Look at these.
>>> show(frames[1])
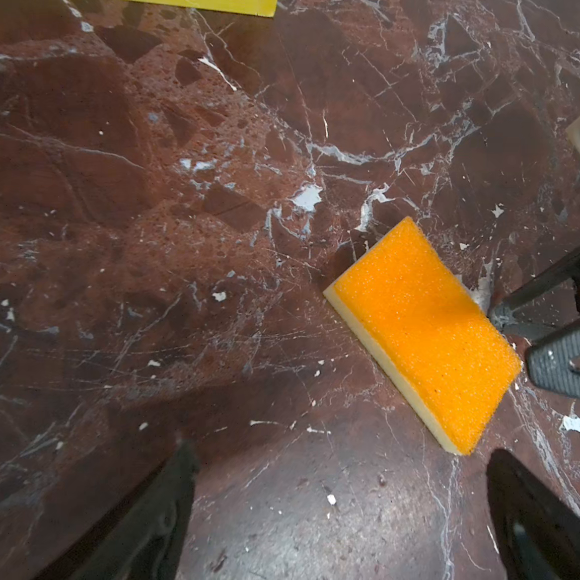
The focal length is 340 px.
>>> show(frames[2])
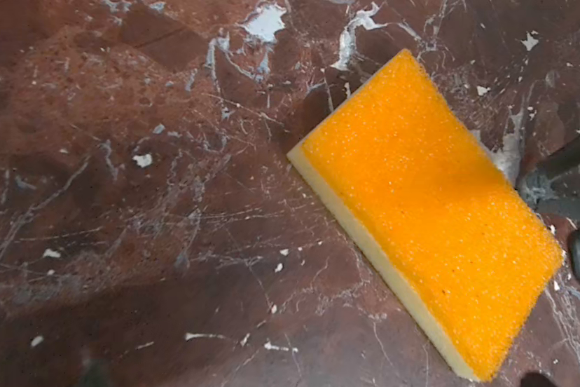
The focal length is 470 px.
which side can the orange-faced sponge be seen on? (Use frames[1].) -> right
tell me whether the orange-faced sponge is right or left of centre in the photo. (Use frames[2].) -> right
